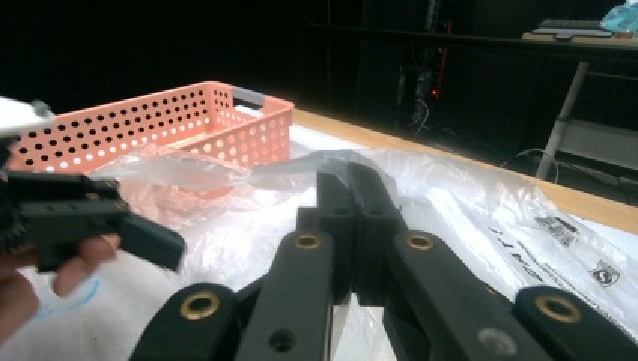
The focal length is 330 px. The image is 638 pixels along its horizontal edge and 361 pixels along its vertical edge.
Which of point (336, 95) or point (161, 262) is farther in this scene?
point (336, 95)

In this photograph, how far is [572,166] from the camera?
4.760ft

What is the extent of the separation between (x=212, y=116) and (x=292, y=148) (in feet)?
0.517

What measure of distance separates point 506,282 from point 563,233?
0.081 meters

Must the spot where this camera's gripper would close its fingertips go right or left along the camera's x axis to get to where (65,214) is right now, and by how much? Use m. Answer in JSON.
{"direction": "left", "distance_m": 0.134}

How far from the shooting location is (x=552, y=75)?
1.388 m

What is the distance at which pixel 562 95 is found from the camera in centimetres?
138.0

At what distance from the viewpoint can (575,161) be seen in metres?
1.427

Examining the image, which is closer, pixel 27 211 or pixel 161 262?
pixel 27 211

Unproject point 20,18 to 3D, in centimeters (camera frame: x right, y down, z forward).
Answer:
(-65.8, -35.7, 72.0)

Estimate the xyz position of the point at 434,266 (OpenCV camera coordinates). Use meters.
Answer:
(0.023, 0.017, 0.064)

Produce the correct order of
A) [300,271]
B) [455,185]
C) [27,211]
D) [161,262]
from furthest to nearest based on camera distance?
[455,185]
[161,262]
[27,211]
[300,271]

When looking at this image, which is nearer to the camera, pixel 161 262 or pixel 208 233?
pixel 161 262

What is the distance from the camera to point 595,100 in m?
1.315

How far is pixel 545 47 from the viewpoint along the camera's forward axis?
0.851 metres

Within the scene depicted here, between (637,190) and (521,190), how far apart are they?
5.111 feet

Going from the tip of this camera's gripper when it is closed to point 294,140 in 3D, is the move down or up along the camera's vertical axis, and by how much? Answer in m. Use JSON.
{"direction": "up", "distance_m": 0.071}

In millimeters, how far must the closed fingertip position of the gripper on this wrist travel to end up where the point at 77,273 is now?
157

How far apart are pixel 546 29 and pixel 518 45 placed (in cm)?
30.9

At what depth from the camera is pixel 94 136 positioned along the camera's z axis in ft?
1.446

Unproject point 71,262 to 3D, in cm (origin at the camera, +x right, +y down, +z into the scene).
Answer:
(-13.2, 4.4, 17.3)

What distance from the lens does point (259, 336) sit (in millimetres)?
48

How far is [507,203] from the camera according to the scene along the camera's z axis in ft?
1.042

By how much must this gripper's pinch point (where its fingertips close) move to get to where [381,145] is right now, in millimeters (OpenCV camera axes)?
(93, -64, 418)

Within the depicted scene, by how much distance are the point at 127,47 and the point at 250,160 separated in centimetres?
77.0

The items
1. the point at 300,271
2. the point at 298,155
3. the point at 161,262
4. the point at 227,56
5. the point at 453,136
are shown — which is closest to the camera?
the point at 300,271

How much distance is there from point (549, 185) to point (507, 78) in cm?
137.5
